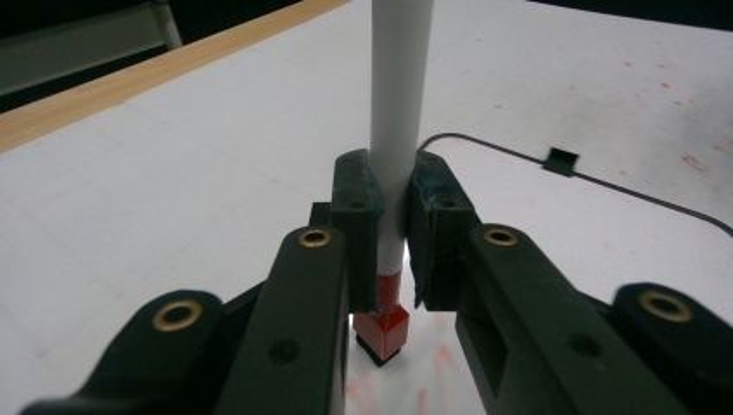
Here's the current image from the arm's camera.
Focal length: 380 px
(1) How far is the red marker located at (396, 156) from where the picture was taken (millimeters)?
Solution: 95 millimetres
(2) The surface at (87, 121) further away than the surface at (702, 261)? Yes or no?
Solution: Yes
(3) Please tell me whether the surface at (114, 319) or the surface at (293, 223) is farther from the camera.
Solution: The surface at (293, 223)
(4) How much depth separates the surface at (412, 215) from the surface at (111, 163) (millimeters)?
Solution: 120 millimetres
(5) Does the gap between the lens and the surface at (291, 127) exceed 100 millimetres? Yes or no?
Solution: Yes
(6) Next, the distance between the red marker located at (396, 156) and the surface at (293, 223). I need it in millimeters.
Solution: 102 millimetres
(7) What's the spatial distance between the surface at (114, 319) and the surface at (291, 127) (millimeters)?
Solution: 147 millimetres
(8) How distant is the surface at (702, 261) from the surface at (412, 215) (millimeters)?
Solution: 151 millimetres
